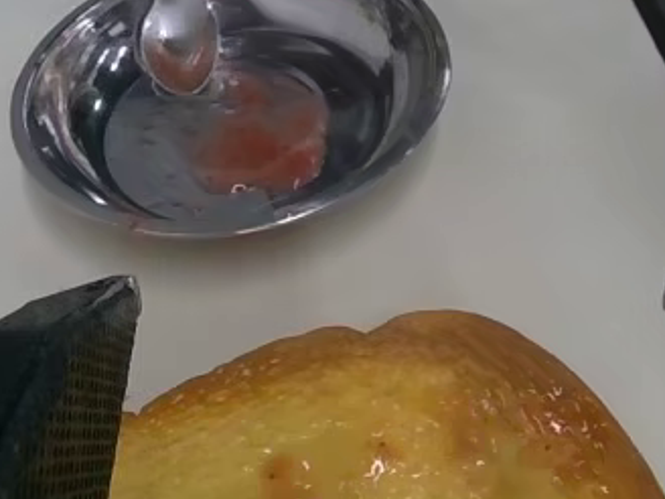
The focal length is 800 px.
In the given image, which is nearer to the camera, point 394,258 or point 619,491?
point 619,491

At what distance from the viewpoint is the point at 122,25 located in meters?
0.280

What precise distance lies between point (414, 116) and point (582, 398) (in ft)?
0.345

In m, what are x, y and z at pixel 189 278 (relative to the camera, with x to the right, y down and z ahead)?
(-0.041, 0.009, 0.230)

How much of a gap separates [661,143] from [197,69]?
6.01 inches

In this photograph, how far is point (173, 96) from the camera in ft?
0.899

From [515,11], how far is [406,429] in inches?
7.34

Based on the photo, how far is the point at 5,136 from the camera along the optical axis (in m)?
0.276

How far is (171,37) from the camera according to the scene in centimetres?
26.9

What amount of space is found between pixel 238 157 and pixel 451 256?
76mm

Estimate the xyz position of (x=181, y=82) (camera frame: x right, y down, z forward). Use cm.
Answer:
(-5.1, -5.7, 27.3)

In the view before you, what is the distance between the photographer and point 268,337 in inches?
8.45

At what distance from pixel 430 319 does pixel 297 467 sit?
4.6cm

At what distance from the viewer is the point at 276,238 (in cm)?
23.6

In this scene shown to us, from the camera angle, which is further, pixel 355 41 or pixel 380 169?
pixel 355 41

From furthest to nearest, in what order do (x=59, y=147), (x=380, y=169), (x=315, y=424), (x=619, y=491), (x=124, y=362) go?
(x=59, y=147)
(x=380, y=169)
(x=315, y=424)
(x=619, y=491)
(x=124, y=362)

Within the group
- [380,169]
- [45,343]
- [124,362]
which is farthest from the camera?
[380,169]

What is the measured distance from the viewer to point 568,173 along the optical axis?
9.49 inches

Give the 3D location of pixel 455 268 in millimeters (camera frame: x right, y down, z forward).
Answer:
(34, 5, 223)

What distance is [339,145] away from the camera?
25.2 cm

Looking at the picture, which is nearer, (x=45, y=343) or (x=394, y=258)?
(x=45, y=343)

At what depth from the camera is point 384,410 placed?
0.552 ft

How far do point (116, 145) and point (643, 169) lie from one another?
0.166 meters
